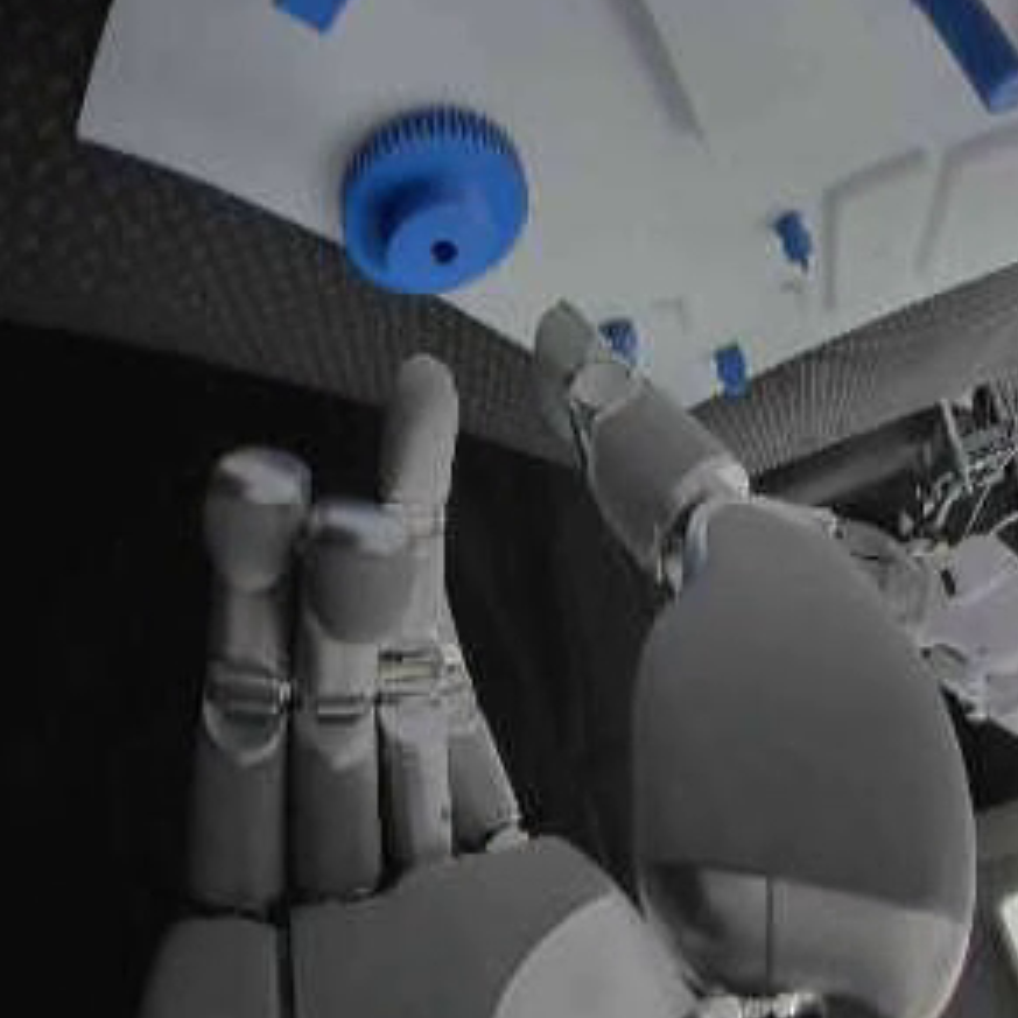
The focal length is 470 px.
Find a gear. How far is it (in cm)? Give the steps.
Position in the image: (435, 194)
Opposite edges: (433, 110), (433, 292)
Size in pixels = 292 - 110 = 182 px
Real size ≈ 5.0 cm
Distance = focal length * real size / size in pixels = 470 * 5.0 / 182 = 12.9 cm
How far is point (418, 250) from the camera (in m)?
0.133
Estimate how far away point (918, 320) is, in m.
0.291
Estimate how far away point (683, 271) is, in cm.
20.7
